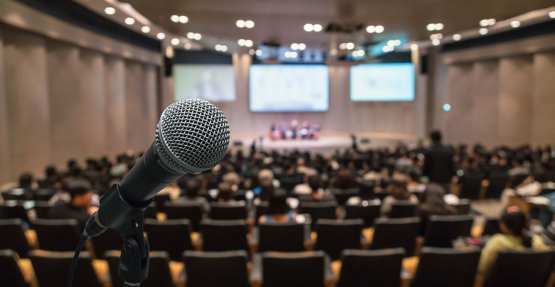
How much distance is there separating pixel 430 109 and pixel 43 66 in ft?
61.5

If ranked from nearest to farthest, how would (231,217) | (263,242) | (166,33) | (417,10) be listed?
(263,242) < (231,217) < (417,10) < (166,33)

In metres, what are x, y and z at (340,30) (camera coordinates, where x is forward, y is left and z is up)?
(10.50, -1.96, 3.47)

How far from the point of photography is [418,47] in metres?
19.4

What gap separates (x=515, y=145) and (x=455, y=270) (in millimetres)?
15540

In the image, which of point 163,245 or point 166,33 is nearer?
point 163,245

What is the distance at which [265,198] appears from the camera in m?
5.50

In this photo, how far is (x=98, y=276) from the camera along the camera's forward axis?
8.48 feet

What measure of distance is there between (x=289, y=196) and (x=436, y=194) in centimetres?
275

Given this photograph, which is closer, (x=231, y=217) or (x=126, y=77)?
(x=231, y=217)

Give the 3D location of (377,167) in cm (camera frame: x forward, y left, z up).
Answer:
(961, -283, -68)

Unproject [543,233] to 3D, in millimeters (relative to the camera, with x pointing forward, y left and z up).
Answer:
(3596, -2813, -954)

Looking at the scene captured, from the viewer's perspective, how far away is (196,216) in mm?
4562

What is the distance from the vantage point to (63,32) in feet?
32.8

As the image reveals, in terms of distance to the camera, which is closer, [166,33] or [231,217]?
[231,217]

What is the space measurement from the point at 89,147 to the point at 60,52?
10.7 feet

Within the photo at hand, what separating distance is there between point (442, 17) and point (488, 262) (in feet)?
28.1

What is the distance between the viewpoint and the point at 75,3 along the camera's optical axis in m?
10.4

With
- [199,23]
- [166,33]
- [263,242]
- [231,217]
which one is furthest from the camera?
[166,33]

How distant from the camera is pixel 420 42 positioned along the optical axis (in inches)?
691

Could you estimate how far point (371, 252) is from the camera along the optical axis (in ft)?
8.87

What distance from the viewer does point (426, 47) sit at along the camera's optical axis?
19.7 meters

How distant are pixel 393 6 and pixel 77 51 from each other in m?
9.82
